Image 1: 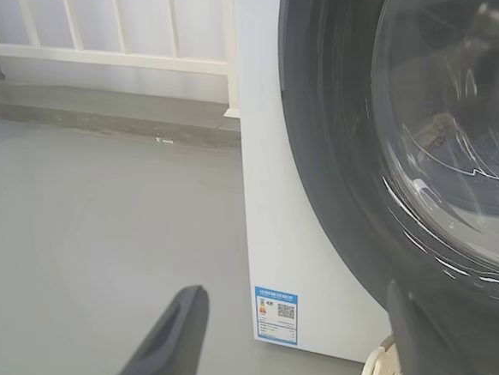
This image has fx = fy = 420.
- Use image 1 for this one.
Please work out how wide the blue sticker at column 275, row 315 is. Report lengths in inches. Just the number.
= 2.8
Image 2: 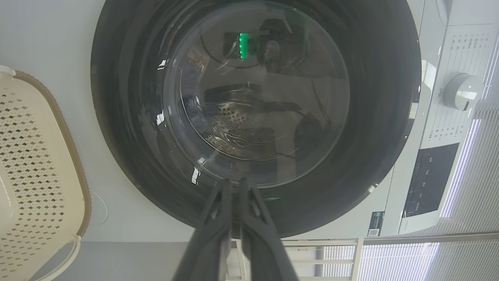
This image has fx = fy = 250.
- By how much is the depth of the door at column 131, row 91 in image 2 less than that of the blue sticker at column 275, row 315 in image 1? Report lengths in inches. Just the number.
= 10.9
